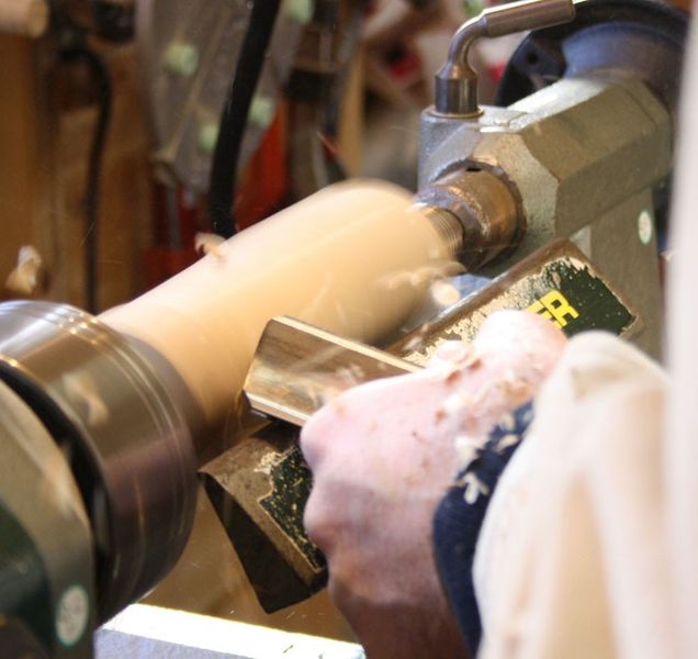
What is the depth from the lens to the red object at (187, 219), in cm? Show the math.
Opposite edges: (282, 101), (146, 286)
Physical size across the line of sight ≈ 17.9 cm
Size in pixels = sqrt((282 - 146)^2 + (286 - 101)^2) = 230 px
Focal length ≈ 1840 px
Depth = focal length * physical size / size in pixels = 1840 * 17.9 / 230 = 143.2 cm
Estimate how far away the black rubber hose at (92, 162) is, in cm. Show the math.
Opposite edges: (72, 45), (98, 309)
Physical size across the line of sight ≈ 19.4 cm
Size in pixels = sqrt((98 - 72)^2 + (309 - 45)^2) = 265 px
Depth = focal length * physical size / size in pixels = 1840 * 19.4 / 265 = 134.7 cm
